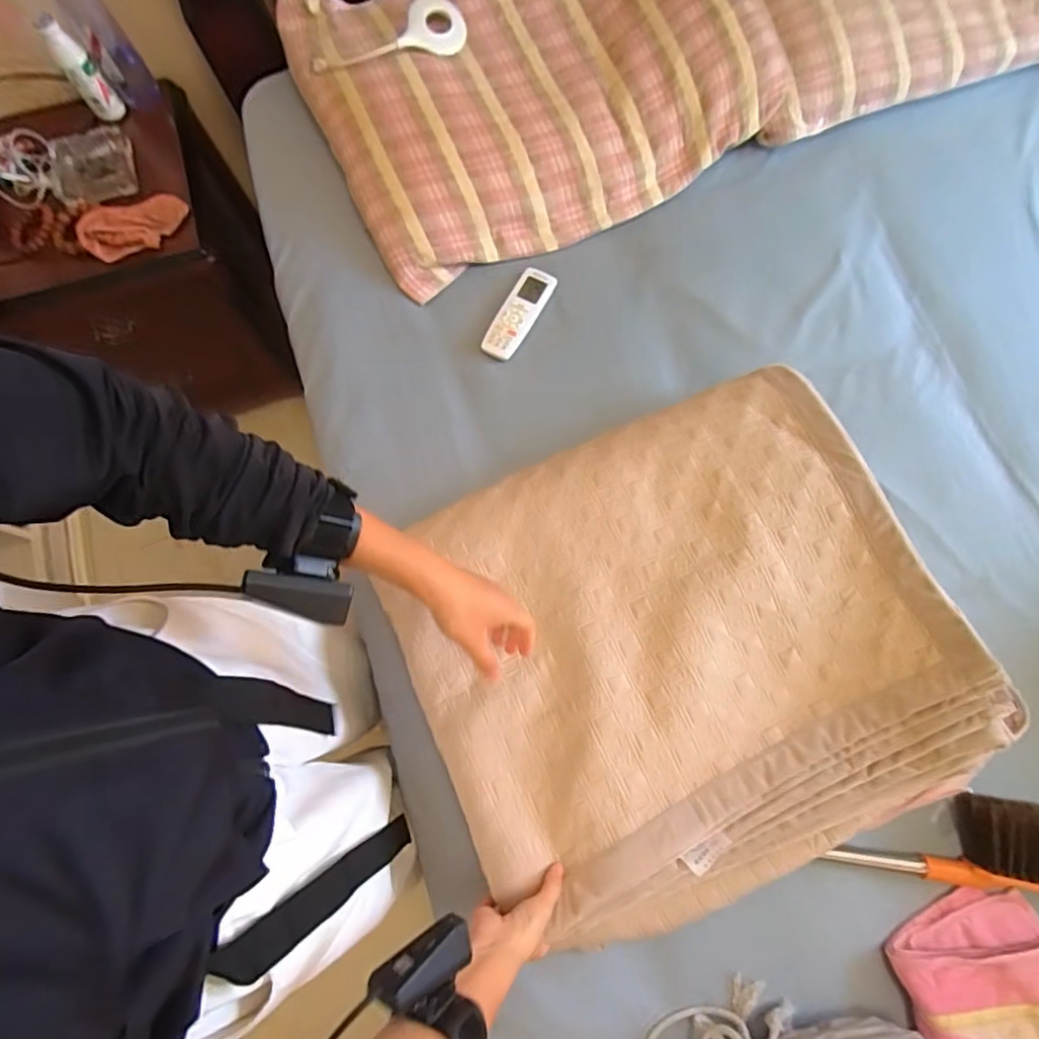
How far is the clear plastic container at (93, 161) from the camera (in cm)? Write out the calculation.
Endpoints: (47, 167), (136, 167)
Actual span ≈ 14.9 cm
Span in the image = 136 - 47 = 89 px
Focal length ≈ 580 px
Distance = focal length * actual span / span in the image = 580 * 14.9 / 89 = 97.1 cm
